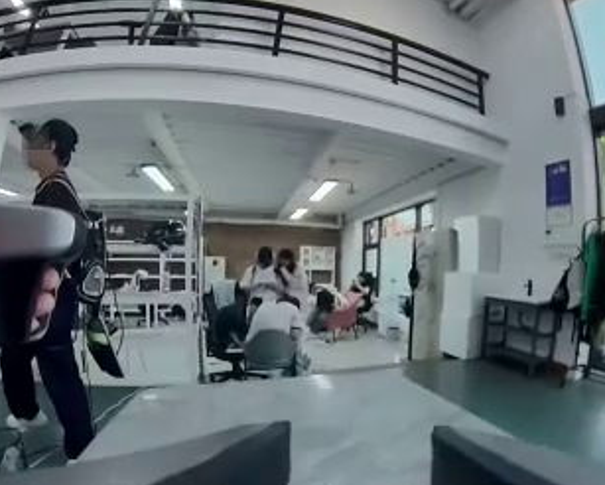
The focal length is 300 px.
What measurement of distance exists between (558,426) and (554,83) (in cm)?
346.9

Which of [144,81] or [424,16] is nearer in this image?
[144,81]

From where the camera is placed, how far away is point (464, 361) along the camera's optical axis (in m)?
2.990

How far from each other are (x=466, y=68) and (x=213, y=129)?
336.7 cm

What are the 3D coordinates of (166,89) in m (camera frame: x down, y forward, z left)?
(-1.359, 2.515, 1.231)

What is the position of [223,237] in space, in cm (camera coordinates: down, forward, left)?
(-12.5, 686.8, 180.0)

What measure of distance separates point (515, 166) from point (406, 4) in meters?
2.664

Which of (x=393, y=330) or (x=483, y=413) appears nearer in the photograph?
(x=483, y=413)

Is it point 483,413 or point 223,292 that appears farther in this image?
point 223,292

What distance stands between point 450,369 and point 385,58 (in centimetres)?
365.5

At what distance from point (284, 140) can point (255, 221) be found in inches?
130.93

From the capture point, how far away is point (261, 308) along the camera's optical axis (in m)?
2.979

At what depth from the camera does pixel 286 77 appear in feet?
8.683

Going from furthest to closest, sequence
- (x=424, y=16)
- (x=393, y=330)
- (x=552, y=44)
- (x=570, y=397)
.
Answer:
(x=393, y=330) → (x=424, y=16) → (x=552, y=44) → (x=570, y=397)

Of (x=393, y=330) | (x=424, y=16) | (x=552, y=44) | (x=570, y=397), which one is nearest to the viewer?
(x=570, y=397)

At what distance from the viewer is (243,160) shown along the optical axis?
4629 mm

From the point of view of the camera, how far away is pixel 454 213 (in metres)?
4.165

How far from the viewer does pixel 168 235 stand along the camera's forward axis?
265.0 cm

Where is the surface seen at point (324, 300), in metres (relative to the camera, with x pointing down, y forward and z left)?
(1.131, 5.718, -0.409)

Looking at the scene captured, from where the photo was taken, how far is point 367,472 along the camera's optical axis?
0.351 meters

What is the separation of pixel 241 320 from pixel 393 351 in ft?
8.729

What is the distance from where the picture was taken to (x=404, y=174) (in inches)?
197.73

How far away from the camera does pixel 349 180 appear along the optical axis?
544.9 cm
